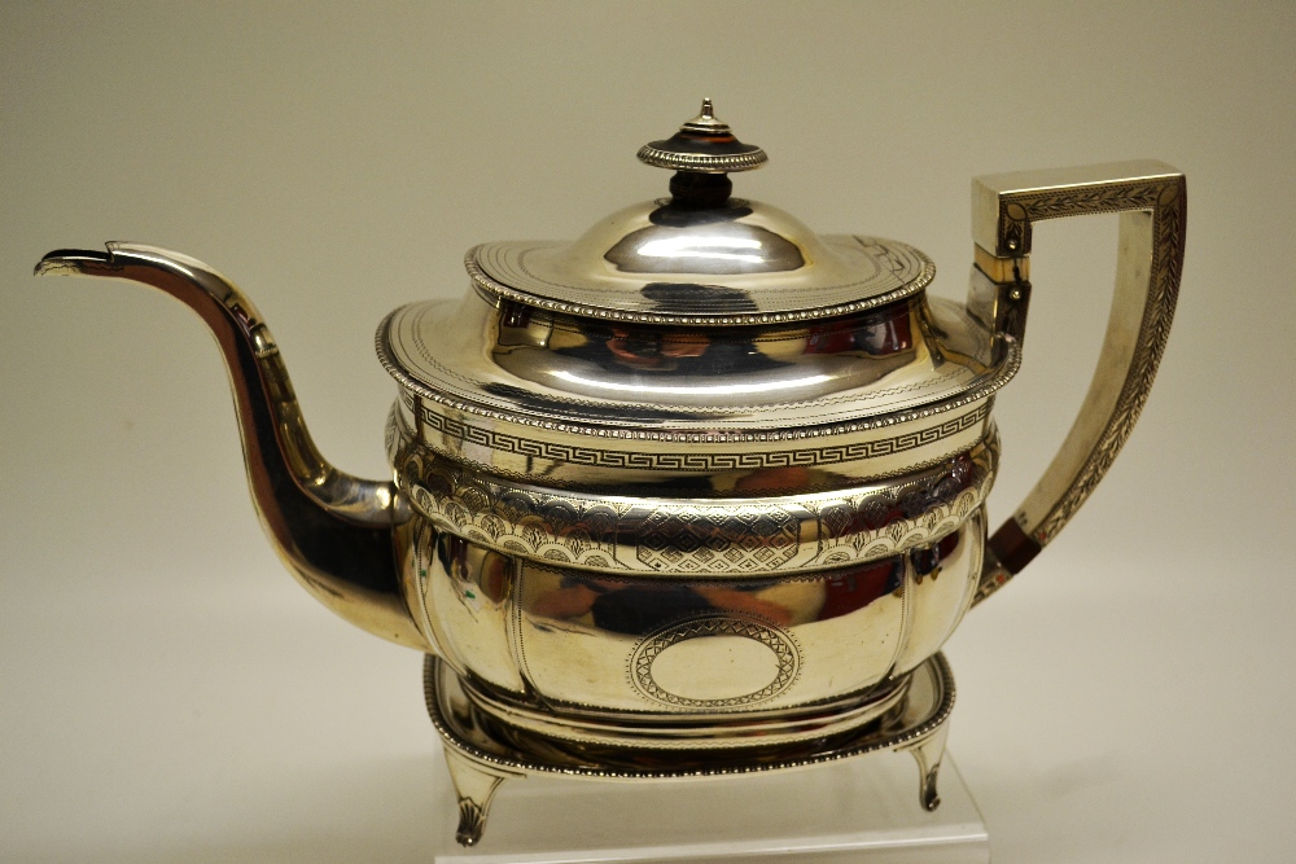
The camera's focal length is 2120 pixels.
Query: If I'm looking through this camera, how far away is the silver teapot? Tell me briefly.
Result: The distance between the lens and the silver teapot is 49.8 centimetres.
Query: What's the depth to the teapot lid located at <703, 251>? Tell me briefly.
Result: The range from the camera to the teapot lid located at <703, 251> is 52.6 centimetres.
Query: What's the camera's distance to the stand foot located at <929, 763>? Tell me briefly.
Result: The distance between the lens and the stand foot located at <929, 763> is 57.6 centimetres.
